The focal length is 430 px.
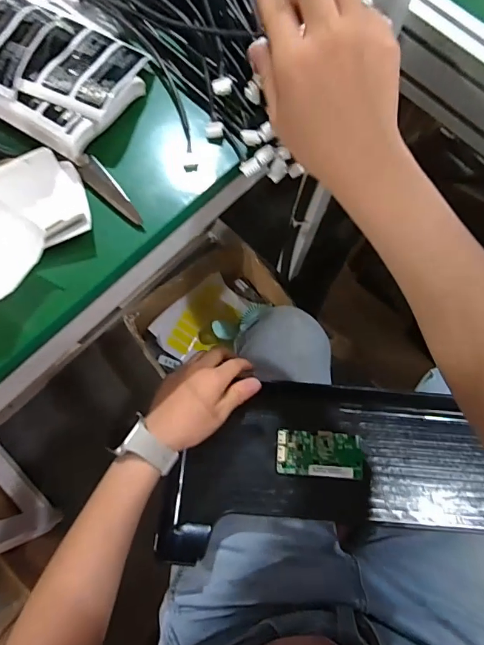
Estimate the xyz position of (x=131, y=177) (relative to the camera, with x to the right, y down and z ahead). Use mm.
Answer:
(-94, -123, 367)

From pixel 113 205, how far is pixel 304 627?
406 millimetres

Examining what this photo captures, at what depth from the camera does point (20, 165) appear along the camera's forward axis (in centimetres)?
33.1

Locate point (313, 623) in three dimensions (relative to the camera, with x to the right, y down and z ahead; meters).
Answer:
(0.065, 0.274, 0.393)

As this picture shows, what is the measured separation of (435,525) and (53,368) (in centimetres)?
86.4

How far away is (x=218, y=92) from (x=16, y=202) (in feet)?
0.61

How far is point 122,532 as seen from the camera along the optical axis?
1.267 feet

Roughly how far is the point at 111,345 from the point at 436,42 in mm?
904

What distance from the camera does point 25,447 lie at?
104.4 centimetres

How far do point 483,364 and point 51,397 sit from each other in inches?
41.18

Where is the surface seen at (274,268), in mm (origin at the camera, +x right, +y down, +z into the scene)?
(77, -128, 1020)

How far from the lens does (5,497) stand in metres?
0.90

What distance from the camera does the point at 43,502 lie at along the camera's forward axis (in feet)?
3.10

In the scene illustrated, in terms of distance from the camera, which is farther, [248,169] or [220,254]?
[220,254]

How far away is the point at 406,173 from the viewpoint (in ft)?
0.89

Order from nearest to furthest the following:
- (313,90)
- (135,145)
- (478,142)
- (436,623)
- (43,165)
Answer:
(313,90), (43,165), (135,145), (436,623), (478,142)

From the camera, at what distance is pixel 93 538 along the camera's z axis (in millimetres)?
373

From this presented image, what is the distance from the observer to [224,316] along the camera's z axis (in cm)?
119.7

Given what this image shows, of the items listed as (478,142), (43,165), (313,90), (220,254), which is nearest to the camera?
(313,90)

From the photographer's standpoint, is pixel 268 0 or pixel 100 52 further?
pixel 100 52

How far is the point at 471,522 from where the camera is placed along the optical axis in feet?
1.48

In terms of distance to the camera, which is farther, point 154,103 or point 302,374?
point 302,374

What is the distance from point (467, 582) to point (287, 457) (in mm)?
210
